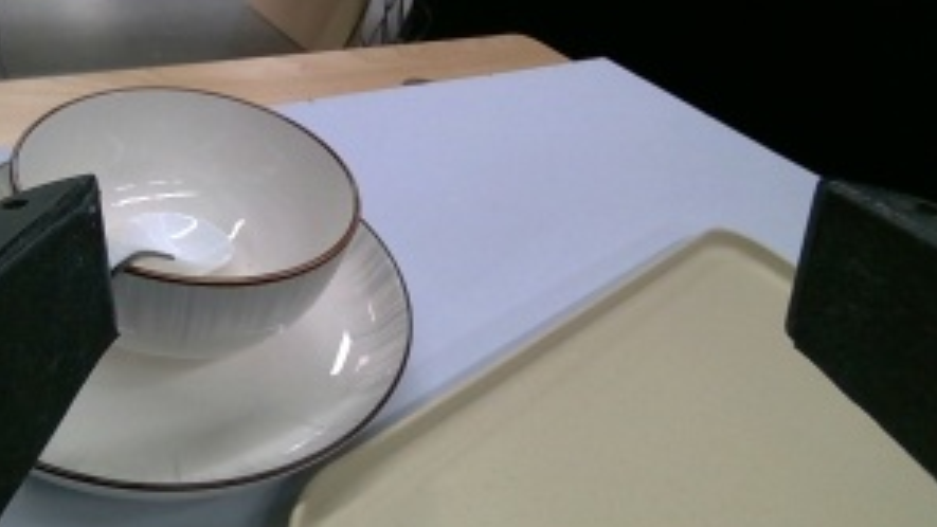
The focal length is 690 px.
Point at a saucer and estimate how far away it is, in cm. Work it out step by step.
Pixel: (179, 426)
Edges: (51, 481), (409, 309)
Span in the image = √((409 - 51)² + (481 - 309)²) = 397 px
Real span ≈ 13.8 cm
Distance = focal length · real span / span in the image = 690 · 13.8 / 397 = 24.0 cm
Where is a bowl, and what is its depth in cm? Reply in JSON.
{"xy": [230, 192], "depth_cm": 28.4}
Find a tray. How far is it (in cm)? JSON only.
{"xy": [652, 446], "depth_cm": 28.8}
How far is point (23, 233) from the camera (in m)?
0.07
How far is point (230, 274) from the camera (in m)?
0.26
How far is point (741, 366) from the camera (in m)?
0.35
